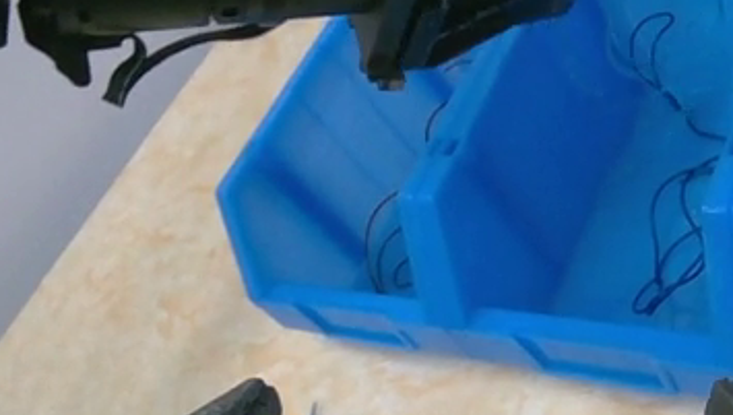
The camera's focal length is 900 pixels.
Estimate the camera's range to point (356, 170). [inches]
Answer: 22.7 in
Point (356, 170) to point (288, 248), how far, in inches?
Answer: 2.8 in
From the camera's point of view, how much farther is point (104, 391) than point (75, 11), in inches?
Answer: 14.6 in
How far is it from point (709, 372) over to point (263, 54), in inches?
Answer: 24.4 in
